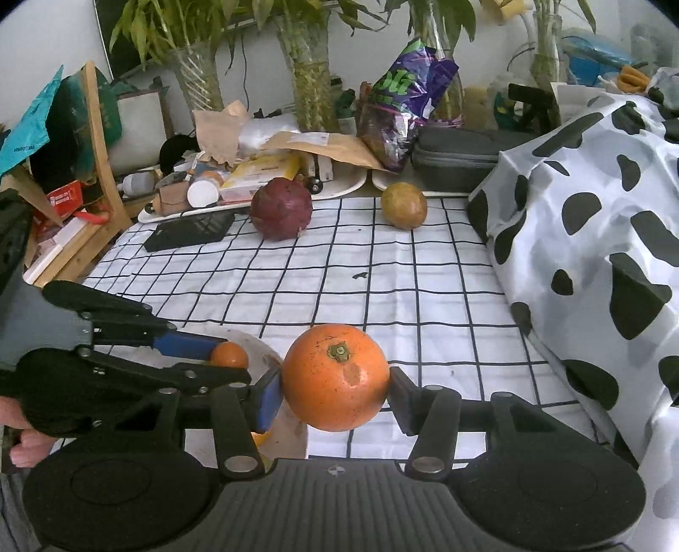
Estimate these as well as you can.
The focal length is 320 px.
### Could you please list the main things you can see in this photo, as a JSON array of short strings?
["orange fruit", "robot gripper", "checked cloth", "black-and-white spotted cloth", "dark red round item", "brownish-yellow round fruit", "purple bag", "dark grey case", "glass vases with green plants", "plate"]

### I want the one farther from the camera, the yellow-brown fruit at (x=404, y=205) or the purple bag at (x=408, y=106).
The purple bag

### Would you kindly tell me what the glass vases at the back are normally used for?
They are normally used for holding cut flowers or plants in water.

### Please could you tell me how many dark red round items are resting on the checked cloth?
Just one.

